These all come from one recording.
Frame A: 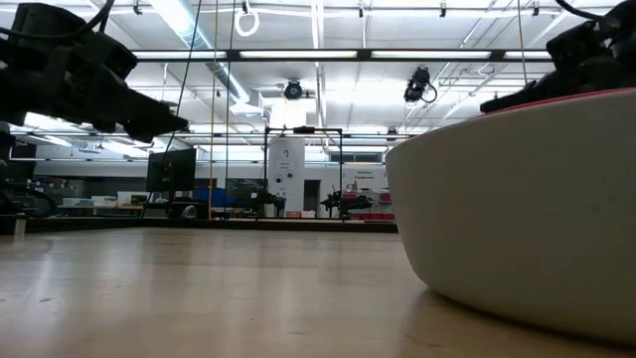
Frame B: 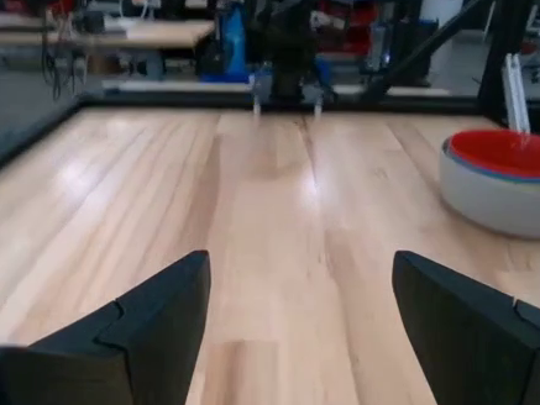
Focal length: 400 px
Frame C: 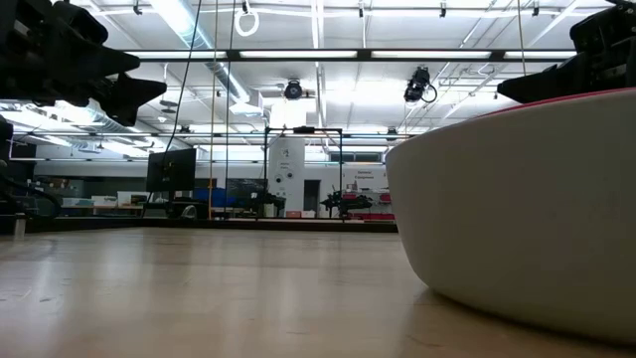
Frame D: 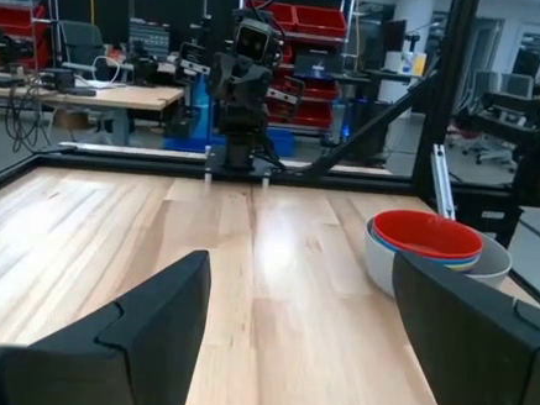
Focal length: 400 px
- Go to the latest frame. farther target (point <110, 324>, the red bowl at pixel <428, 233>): The red bowl at pixel <428, 233>.
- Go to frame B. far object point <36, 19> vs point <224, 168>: Point <36, 19>.
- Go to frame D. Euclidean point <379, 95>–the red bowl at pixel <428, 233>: 396.8 centimetres.
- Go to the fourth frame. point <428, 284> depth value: 8.6 centimetres.
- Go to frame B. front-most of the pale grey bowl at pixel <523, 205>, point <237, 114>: The pale grey bowl at pixel <523, 205>.
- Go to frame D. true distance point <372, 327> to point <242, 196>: 36.7 centimetres.
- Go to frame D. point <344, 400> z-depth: 30.8 centimetres.
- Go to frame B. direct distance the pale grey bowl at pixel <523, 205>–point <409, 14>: 395.0 centimetres.
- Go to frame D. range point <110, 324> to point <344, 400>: 28.8 centimetres.
